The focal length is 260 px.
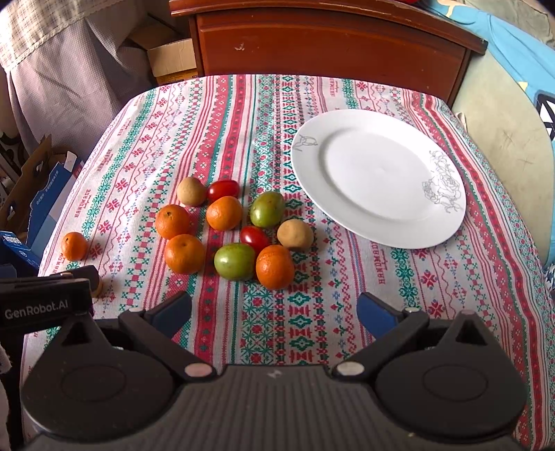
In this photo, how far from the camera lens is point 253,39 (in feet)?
0.98

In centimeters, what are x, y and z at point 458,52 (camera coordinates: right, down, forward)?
(30.3, -29.7, 25.9)

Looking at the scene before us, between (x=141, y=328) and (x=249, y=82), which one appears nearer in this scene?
(x=141, y=328)

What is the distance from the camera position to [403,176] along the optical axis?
10.10 inches

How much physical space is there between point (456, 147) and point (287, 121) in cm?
25.1

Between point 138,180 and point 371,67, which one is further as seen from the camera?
point 371,67

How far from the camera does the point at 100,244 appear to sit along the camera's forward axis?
0.712 ft

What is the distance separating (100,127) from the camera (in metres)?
0.44

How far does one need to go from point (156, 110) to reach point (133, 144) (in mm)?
80

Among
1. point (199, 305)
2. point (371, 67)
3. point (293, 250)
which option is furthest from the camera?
point (371, 67)

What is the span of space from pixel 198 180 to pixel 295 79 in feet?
0.77

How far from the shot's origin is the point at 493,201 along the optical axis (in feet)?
0.78

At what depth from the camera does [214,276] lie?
0.664 ft

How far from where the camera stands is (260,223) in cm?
21.3

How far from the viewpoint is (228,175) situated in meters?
0.26

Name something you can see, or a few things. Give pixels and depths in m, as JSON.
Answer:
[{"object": "white plate", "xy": [378, 177], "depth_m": 0.254}]

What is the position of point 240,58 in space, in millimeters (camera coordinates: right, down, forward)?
(-50, -266, 326)

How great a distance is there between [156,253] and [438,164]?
1.066ft
